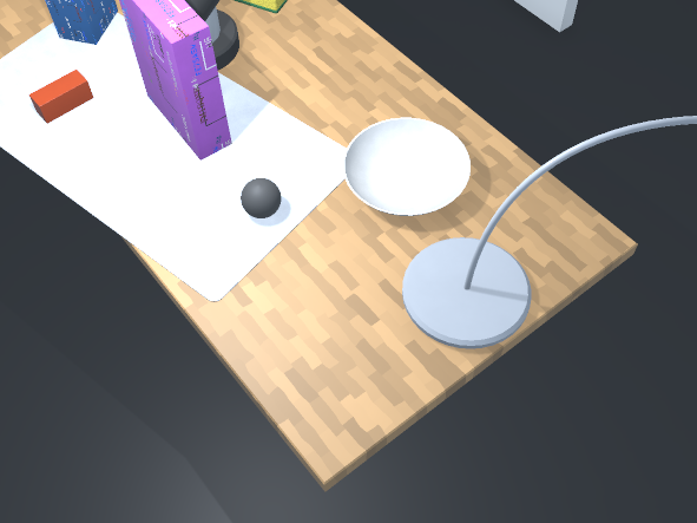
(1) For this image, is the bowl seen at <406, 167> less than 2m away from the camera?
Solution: yep
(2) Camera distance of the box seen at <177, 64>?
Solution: 1.12m
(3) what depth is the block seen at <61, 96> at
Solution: 1.31m
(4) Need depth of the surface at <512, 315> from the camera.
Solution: 1.10m
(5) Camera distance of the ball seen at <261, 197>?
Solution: 1.17m
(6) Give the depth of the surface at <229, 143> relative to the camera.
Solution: 1.29m
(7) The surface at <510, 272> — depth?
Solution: 1.13m
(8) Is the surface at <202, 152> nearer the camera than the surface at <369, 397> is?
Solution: nope
